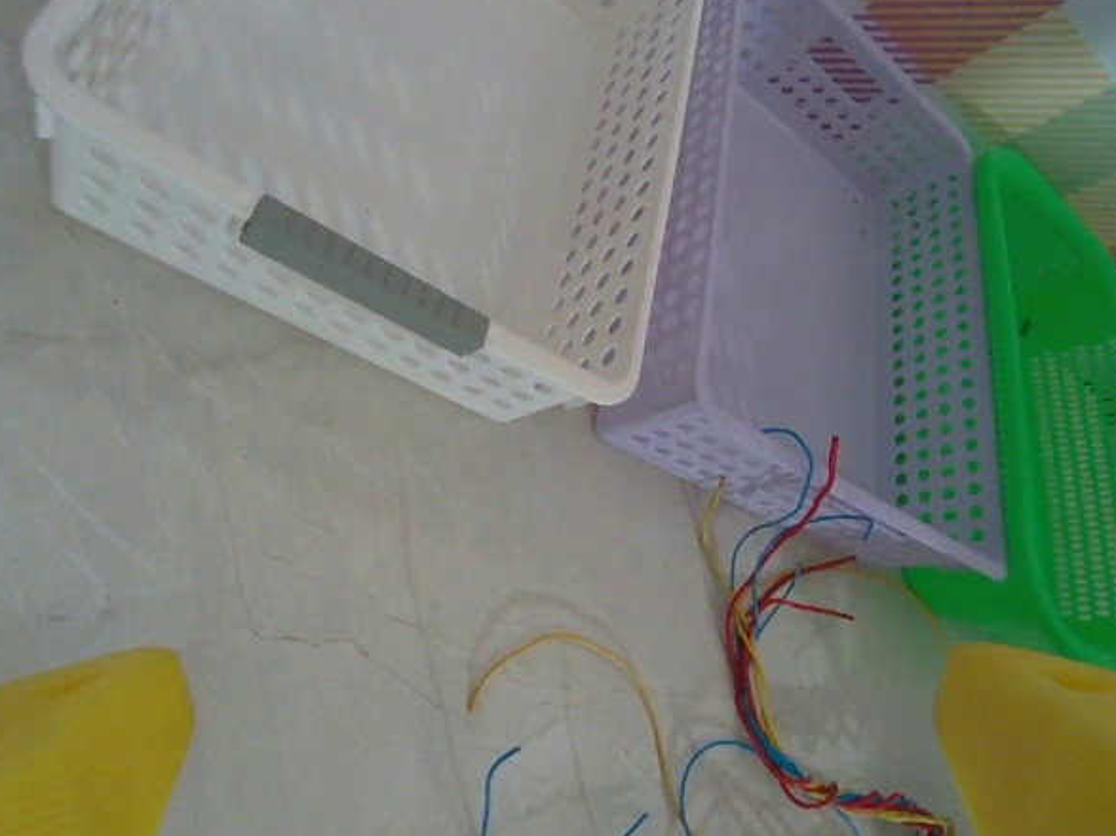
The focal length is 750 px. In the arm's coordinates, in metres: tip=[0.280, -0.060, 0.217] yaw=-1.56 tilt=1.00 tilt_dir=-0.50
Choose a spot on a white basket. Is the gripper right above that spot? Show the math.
White basket: at (466, 107)
Spot straight below the gripper: (185, 692)
Error right in the image ≈ 0.083 m
Error up in the image ≈ 0.274 m
Image right, in the arm's axes = (cos(yaw), sin(yaw)) = (cos(-1.56), sin(-1.56)) = (0.011, -1.000)
Image up, in the arm's axes = (-sin(yaw), cos(yaw)) = (1.000, 0.011)
Move = error right × image right + error up × image up = 0.083 × (0.011, -1.000) + 0.274 × (1.000, 0.011) = (0.275, -0.080) m
New position = tip + move = (0.280, -0.060) + (0.275, -0.080) = (0.555, -0.140) m
Distance to move = √(0.275² + (-0.080)²) = 0.286 m
Lined up (within 0.02 m)? 0.286 ≥ 0.02, so no
